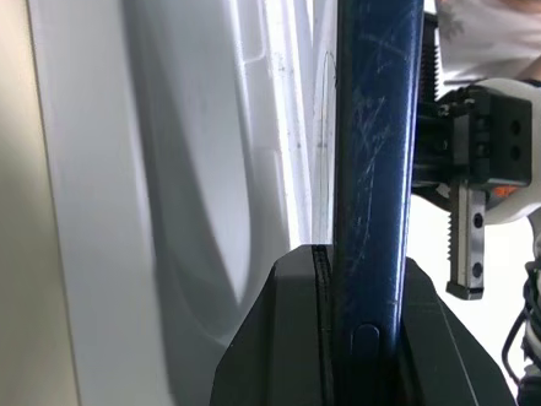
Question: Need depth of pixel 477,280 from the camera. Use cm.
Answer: Maybe 19 cm.

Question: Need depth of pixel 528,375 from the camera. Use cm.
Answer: Maybe 30 cm.

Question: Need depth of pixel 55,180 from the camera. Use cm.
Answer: Maybe 11 cm.

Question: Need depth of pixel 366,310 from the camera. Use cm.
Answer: Maybe 6 cm.

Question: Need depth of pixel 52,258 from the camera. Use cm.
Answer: Maybe 10 cm.

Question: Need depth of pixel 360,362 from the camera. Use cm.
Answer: Maybe 6 cm.

